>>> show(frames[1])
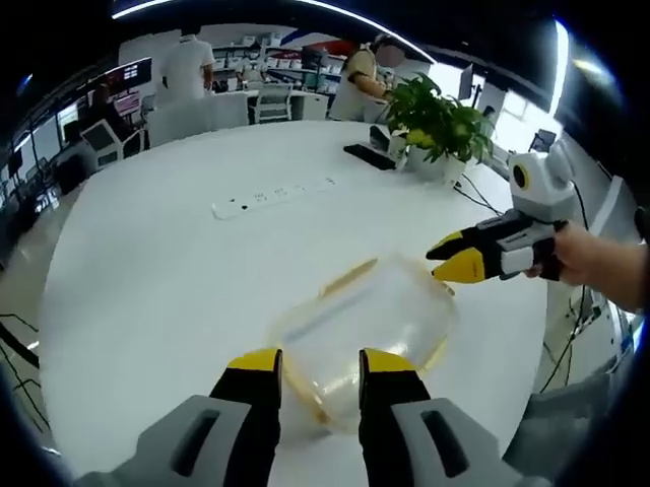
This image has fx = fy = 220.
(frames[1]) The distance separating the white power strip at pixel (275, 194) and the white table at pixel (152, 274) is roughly 10.4 inches.
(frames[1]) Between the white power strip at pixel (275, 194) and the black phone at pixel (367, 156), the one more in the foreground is the white power strip.
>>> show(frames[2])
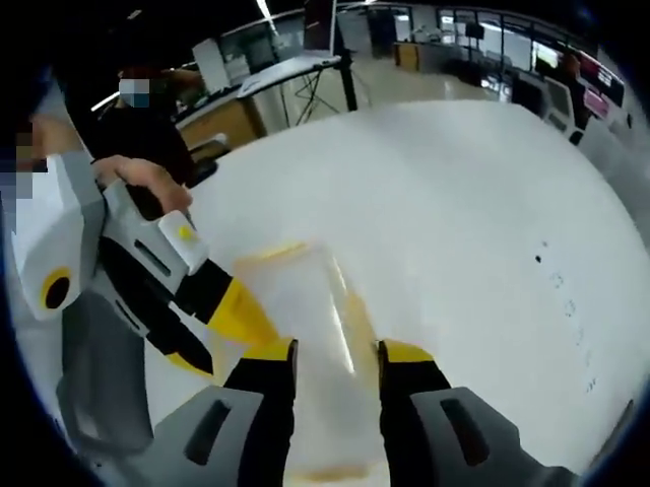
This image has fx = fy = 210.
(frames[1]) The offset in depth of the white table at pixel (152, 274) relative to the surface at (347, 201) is -7.3 inches.
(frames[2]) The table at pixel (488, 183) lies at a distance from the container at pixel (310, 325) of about 12.7 inches.
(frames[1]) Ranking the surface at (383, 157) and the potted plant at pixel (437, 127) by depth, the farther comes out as the surface at (383, 157).
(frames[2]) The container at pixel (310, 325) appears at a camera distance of 8.0 inches.
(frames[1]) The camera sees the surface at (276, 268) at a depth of 11.0 inches.
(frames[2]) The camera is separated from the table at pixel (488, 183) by 10.3 inches.
